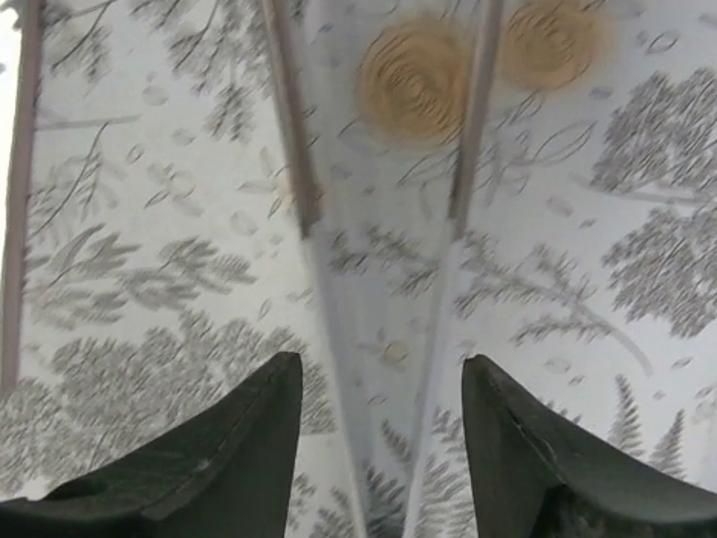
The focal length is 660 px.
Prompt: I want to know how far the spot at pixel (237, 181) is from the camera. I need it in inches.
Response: 8.7

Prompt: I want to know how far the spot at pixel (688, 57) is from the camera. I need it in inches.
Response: 7.7

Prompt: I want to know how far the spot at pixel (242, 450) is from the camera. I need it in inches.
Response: 3.5

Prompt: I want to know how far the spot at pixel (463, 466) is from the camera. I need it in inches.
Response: 10.1

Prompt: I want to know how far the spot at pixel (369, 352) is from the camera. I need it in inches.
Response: 9.5

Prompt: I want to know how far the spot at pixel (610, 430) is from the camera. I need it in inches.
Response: 9.6

